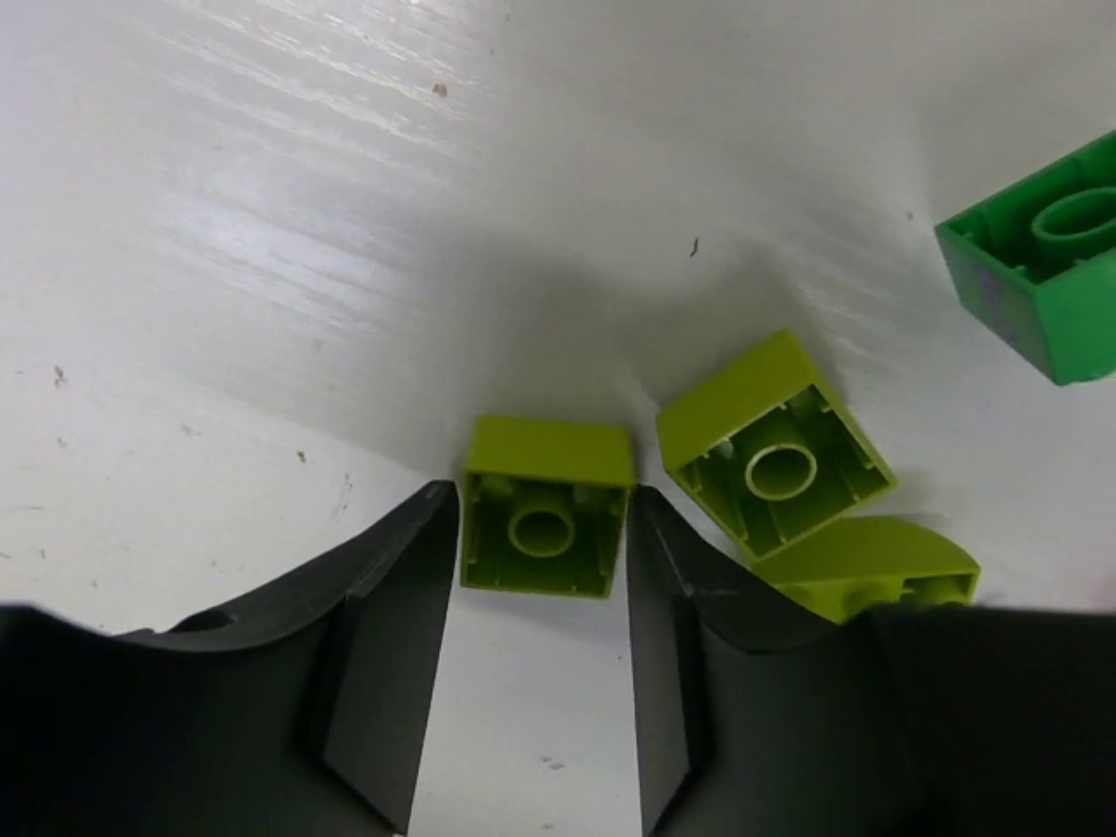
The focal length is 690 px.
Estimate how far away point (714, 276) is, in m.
0.128
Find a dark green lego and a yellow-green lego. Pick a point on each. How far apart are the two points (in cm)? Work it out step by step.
Dark green lego: pixel (1033, 251), depth ≈ 11.3 cm
Yellow-green lego: pixel (548, 483), depth ≈ 13.9 cm
Gap across the image ≈ 9.1 cm
Depth gap = 13.9 - 11.3 = 2.6 cm
Straight-line distance = √(gap across the image² + depth gap²) = √(9.1² + 2.6²) = 9.5 cm
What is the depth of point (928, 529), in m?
0.155
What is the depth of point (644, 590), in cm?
8.7
